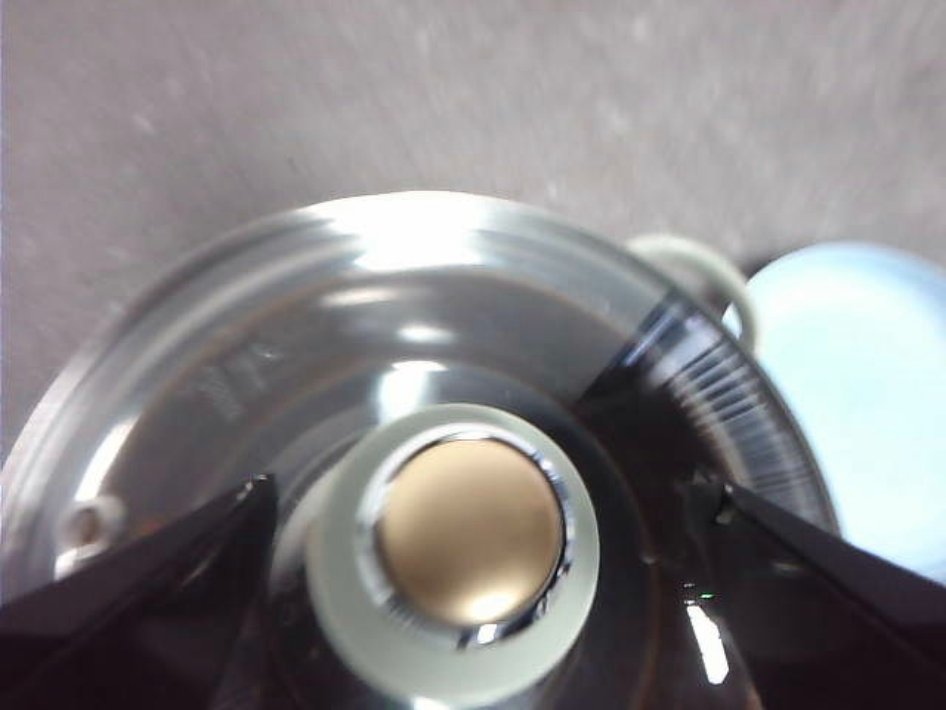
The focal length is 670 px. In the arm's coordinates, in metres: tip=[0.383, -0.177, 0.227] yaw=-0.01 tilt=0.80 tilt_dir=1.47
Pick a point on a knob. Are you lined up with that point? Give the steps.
Knob: pixel (460, 556)
Where the gripper would land, going straight down: (482, 531)
Gap right in the picture ≈ -0.004 m
Gap up in the picture ≈ -0.005 m
Picture right, in the arm's axes = (cos(yaw), sin(yaw)) = (cos(-0.01), sin(-0.01)) = (1.000, -0.010)
Picture up, in the arm's axes = (-sin(yaw), cos(yaw)) = (0.010, 1.000)
Move = gap right × picture right + gap up × picture up = -0.004 × (1.000, -0.010) + (-0.005) × (0.010, 1.000) = (-0.004, -0.005) m
Goal = tip + move = (0.383, -0.177) + (-0.004, -0.005) = (0.379, -0.182) m
Distance to move = √((-0.004)² + (-0.005)²) = 0.006 m
Lined up (within 0.02 m)? 0.006 < 0.02, so yes
